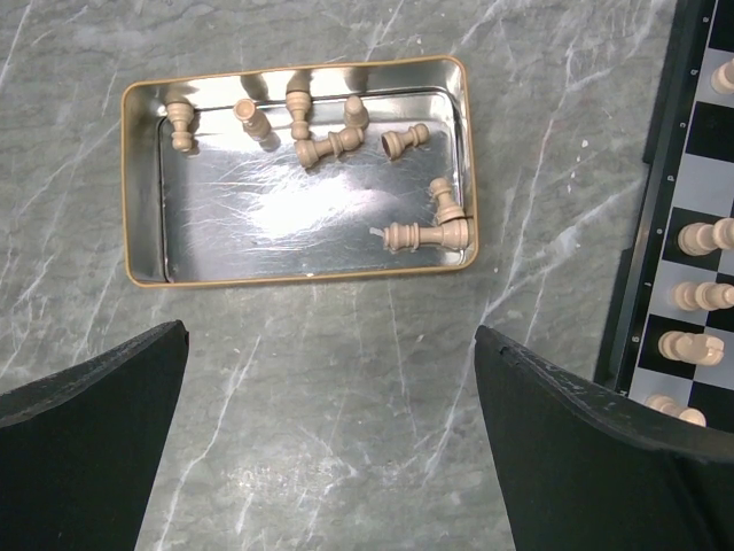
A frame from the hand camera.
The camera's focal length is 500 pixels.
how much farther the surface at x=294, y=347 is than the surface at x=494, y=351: 181 mm
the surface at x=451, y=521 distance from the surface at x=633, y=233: 208 mm
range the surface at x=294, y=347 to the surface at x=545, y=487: 228 mm
